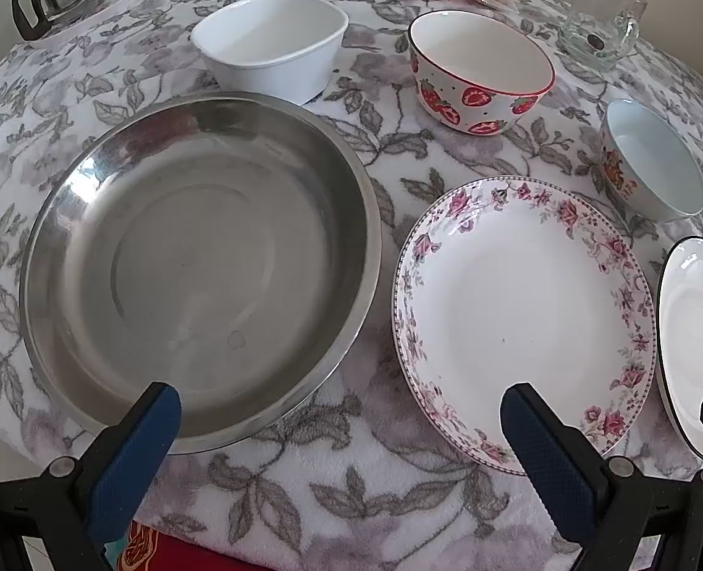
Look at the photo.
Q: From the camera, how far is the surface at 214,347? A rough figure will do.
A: 20 centimetres
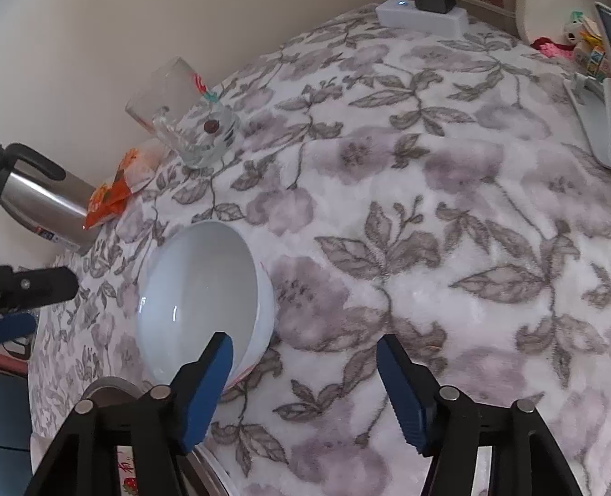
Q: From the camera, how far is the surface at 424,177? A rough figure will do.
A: 18 centimetres
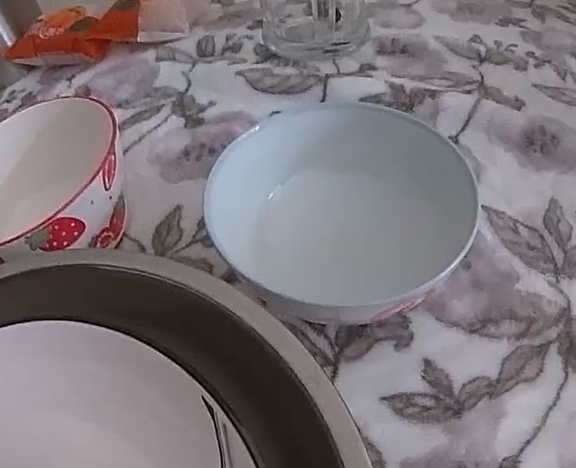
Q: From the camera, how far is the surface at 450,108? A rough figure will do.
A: 30 centimetres
